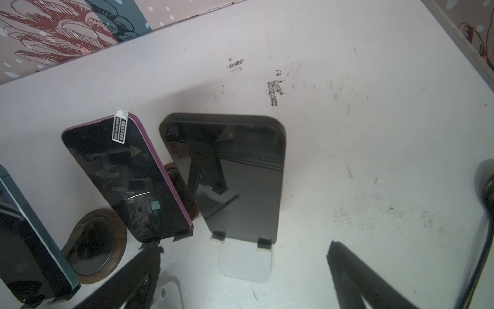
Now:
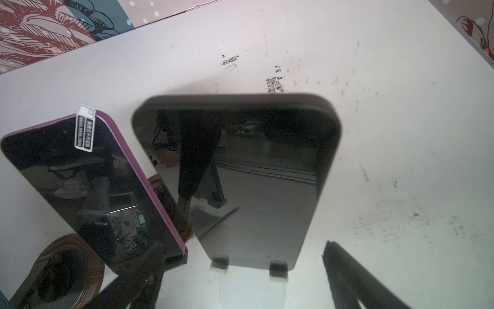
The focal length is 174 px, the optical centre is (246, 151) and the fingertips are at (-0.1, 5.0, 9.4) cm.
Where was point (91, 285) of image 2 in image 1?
[116, 249]
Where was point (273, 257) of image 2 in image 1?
[262, 236]
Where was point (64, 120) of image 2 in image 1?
[106, 120]
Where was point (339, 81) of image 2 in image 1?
[333, 86]
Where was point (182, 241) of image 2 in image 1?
[188, 218]
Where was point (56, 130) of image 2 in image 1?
[100, 126]
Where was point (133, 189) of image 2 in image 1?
[150, 175]
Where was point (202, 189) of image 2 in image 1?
[207, 178]
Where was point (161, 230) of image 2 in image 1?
[172, 209]
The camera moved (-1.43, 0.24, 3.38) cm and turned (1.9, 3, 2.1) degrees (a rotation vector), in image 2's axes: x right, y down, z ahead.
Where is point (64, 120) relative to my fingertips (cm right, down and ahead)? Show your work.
Match in image 1: (106, 120)
Lens distortion: small
With the camera's turn undone = (106, 120) rotated by (-1.9, -3, -2.1) degrees = (90, 130)
Parallax in x = 90 - 64 = 26 px
Pixels from centre = 90 - 246 = -156 px
Depth = (focal length * move right - pixels from centre * move ahead) / parallax = (174 * (-1.43) - (-156) * 3.38) / 26 = (-248.82 - (-527.28)) / 26 = 278.46 / 26 = 10.7 cm
Right of the camera = (x - centre x) * depth / focal length = (64 - 246) * 10.7 / 174 = -11.2 cm
Down from the camera = (y - centre y) * depth / focal length = (120 - 151) * 10.7 / 174 = -1.9 cm
Offset = (right, down, depth) - fingertips = (-11.2, -1.9, 10.7) - (-0.1, 5.0, 9.4) = (-11.1, -6.9, 1.3) cm
Between the fingers? no
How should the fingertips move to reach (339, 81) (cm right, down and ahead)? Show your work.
Match in image 1: (333, 86)
Lens distortion: small
With the camera's turn undone = (333, 86) rotated by (-1.9, -3, -2.1) degrees = (319, 91)
Parallax in x = 319 - 339 = -20 px
Pixels from centre = 319 - 246 = 73 px
Depth = (focal length * move right - pixels from centre * move ahead) / parallax = (174 * (-1.43) - 73 * 3.38) / (-20) = (-248.82 - 246.74) / (-20) = -495.56 / (-20) = 24.8 cm
Right of the camera ≈ 13.3 cm
Down from the camera ≈ -9.4 cm
Offset = (right, down, depth) - fingertips = (13.3, -9.4, 24.8) - (-0.1, 5.0, 9.4) = (13.4, -14.4, 15.4) cm
Between the fingers? no
